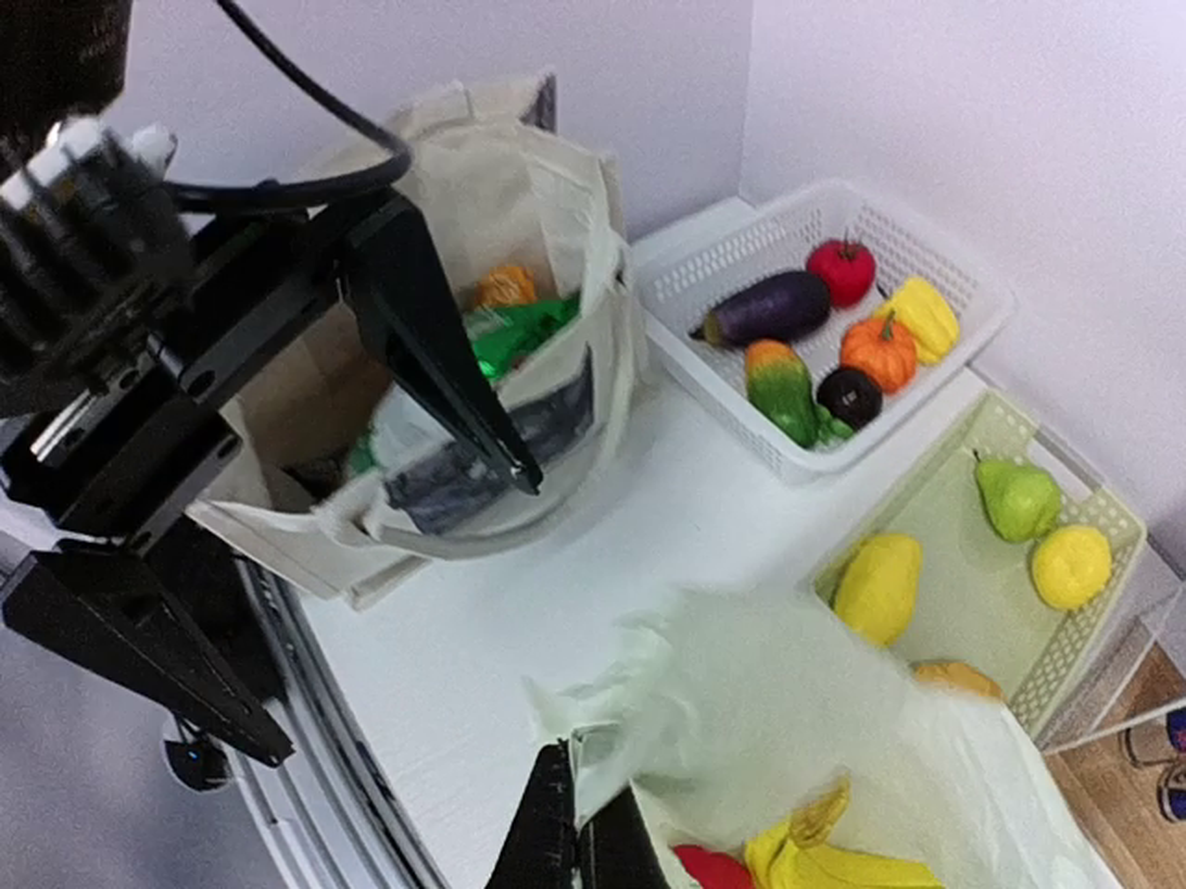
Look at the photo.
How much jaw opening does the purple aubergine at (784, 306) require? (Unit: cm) Best guess: 5.5 cm.
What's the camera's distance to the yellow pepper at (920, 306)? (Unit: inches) Its depth is about 22.9 in.
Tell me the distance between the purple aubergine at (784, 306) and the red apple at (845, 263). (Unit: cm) The distance is about 10.4 cm.
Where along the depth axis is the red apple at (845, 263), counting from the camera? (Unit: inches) Roughly 24.4 in from the viewpoint.
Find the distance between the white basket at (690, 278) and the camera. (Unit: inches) That's 24.4 in.
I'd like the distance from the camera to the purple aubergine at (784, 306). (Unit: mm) Estimated at 594 mm.
